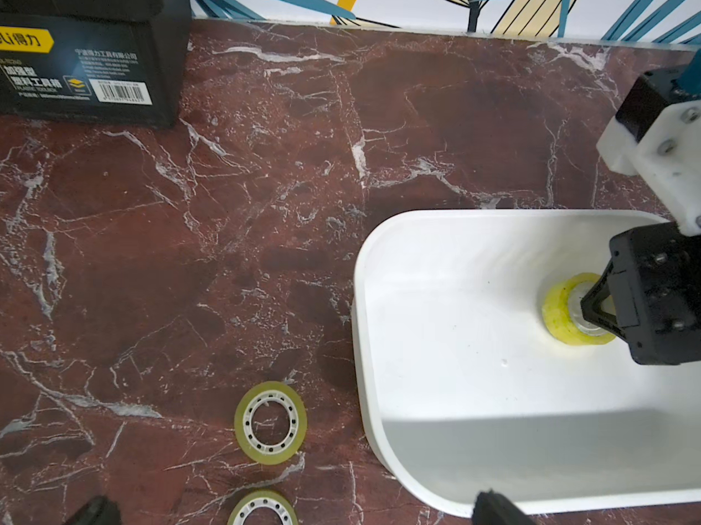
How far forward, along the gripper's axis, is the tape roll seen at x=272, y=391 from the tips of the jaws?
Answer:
12.9 cm.
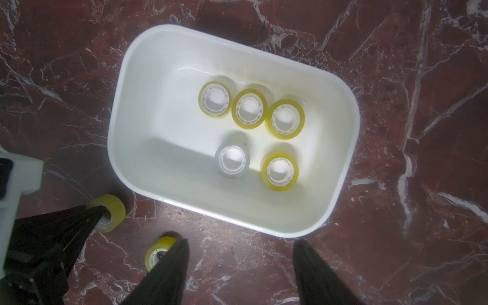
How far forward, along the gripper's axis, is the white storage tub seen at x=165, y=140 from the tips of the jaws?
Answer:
15.6 cm.
